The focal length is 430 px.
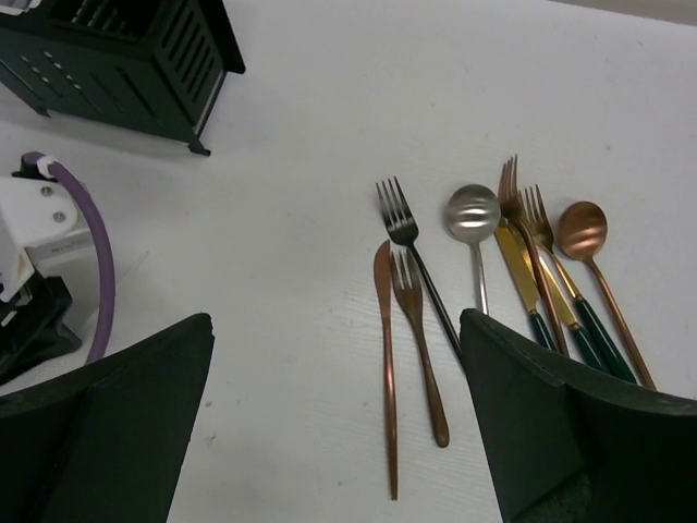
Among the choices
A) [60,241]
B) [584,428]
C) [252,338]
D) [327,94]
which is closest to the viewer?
[584,428]

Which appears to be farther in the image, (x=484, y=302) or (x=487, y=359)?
(x=484, y=302)

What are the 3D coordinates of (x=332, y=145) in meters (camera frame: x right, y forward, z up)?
(-0.018, 0.420, 0.116)

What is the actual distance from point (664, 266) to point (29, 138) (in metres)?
0.62

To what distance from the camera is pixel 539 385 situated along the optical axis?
86mm

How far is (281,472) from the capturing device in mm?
339

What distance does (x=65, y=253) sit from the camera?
0.25 m

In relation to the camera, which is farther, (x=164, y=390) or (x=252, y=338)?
(x=252, y=338)

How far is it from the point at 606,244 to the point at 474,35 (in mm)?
256

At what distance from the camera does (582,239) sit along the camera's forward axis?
0.37 m

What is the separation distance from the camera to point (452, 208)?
0.38 m

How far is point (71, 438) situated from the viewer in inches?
2.93

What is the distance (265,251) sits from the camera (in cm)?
39.0

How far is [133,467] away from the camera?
0.10 m

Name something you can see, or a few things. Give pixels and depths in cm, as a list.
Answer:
- copper knife [384, 360]: 36.1 cm
- copper fork [419, 338]: 36.2 cm
- copper spoon [583, 229]: 37.0 cm
- silver spoon [473, 213]: 37.4 cm
- dark-handled fork [408, 234]: 38.8 cm
- gold knife [521, 272]: 37.8 cm

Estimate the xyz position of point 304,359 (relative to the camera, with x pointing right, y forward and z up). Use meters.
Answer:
(-0.039, 0.363, -0.080)

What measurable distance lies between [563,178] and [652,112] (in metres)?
0.12

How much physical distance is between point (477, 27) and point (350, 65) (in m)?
0.14
